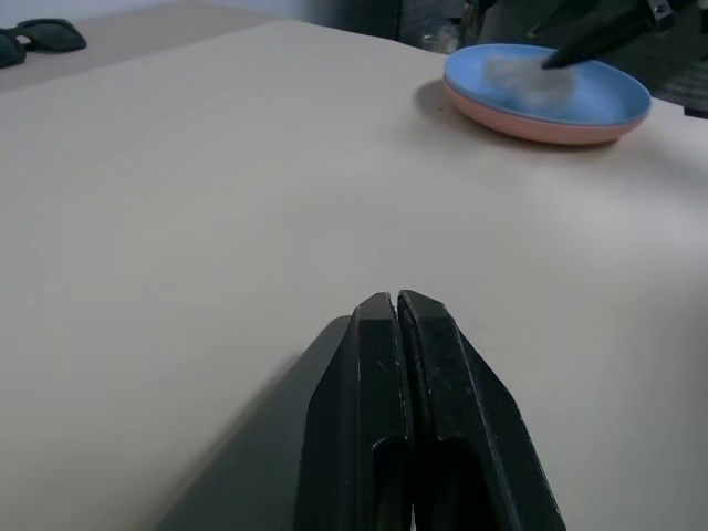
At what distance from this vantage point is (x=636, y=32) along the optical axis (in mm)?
327

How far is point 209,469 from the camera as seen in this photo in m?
0.14

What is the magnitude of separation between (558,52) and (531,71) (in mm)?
47

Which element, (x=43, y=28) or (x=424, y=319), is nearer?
(x=424, y=319)

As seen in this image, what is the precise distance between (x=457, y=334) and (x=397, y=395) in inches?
0.67

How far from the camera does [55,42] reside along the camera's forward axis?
1.548 feet

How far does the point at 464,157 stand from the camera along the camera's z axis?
0.34 meters

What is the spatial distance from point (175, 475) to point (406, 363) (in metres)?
0.11

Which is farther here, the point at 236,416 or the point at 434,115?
the point at 434,115

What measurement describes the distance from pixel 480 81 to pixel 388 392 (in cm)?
42.2

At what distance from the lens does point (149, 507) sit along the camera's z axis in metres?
0.13

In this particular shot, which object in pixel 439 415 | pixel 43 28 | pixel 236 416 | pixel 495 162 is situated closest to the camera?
pixel 439 415

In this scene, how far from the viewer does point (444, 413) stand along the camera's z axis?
0.06 m

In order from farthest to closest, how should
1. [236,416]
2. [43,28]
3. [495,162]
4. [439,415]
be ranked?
[43,28]
[495,162]
[236,416]
[439,415]

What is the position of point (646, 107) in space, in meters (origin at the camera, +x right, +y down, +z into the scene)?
(0.237, -0.130, 0.352)

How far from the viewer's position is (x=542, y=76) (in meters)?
0.41

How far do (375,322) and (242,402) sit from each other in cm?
10.3

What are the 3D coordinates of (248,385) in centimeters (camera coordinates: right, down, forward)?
(-4.1, 4.6, 16.9)

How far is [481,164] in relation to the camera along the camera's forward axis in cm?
33.0

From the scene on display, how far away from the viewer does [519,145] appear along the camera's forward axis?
35.7cm

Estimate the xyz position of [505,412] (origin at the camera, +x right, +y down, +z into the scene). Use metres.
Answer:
(0.022, 0.021, 0.063)

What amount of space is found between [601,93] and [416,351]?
440 millimetres
